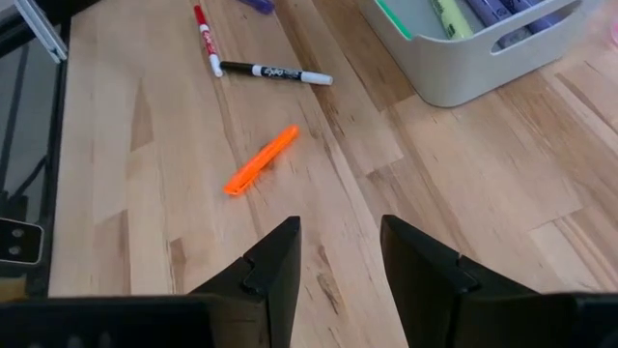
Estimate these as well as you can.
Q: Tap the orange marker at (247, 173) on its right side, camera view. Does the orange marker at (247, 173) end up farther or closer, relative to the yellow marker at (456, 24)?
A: Farther
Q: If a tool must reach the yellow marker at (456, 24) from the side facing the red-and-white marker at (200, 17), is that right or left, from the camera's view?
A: Left
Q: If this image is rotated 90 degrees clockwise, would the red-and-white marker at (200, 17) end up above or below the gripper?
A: Above
